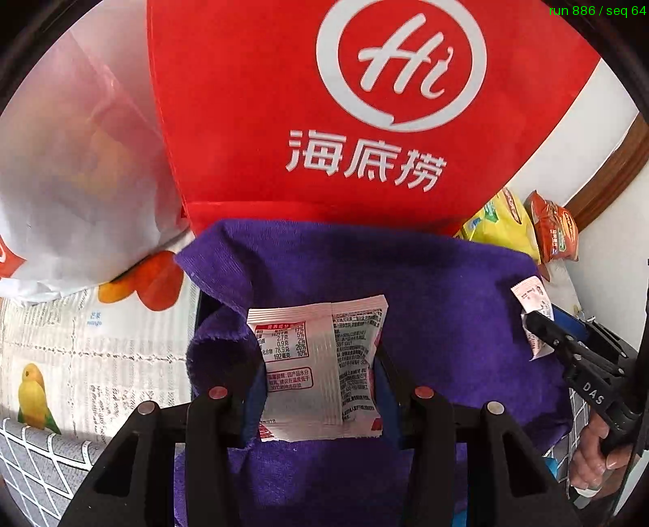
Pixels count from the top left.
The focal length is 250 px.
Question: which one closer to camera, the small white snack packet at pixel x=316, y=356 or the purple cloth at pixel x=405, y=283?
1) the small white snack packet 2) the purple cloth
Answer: 1

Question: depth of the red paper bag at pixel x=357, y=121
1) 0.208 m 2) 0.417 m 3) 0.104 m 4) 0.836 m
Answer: 3

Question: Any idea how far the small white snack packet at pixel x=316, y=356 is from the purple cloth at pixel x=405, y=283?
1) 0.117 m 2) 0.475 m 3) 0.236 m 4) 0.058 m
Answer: 1

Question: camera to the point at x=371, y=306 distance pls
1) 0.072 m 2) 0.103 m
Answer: 2

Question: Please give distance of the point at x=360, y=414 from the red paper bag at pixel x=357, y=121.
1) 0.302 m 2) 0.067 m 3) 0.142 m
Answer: 3

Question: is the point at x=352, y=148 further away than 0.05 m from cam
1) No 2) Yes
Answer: 2

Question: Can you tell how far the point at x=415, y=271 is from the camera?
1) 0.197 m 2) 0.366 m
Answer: 1

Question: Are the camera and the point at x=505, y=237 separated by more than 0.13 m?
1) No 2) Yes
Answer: 2

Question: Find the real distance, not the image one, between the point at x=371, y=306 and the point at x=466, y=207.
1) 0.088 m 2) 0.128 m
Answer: 2

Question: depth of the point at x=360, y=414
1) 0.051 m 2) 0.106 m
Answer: 2

